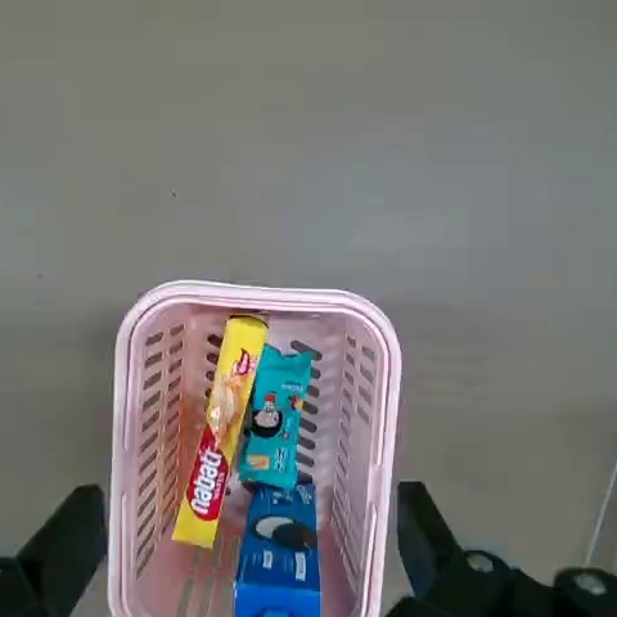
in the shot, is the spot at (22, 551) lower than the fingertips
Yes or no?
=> Yes.
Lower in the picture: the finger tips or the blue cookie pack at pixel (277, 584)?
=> In the picture, the blue cookie pack at pixel (277, 584) appears lower than the finger tips.
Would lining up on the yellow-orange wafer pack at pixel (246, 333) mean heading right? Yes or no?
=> no
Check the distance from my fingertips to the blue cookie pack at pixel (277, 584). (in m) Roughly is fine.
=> I'd put it at 0.22 m.
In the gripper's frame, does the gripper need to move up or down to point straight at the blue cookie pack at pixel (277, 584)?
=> In the end effector's frame, the vertical direction toward the blue cookie pack at pixel (277, 584) is down.
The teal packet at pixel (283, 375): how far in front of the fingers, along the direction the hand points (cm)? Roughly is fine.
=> It's 31 cm.
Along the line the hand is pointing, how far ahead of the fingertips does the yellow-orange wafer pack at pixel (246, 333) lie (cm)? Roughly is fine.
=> The yellow-orange wafer pack at pixel (246, 333) is 25 cm ahead.
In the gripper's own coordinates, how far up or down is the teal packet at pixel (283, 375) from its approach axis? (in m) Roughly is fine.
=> The TCP, moving up or down in the gripper's own frame to center on the teal packet at pixel (283, 375), needs to go 0.04 m down.
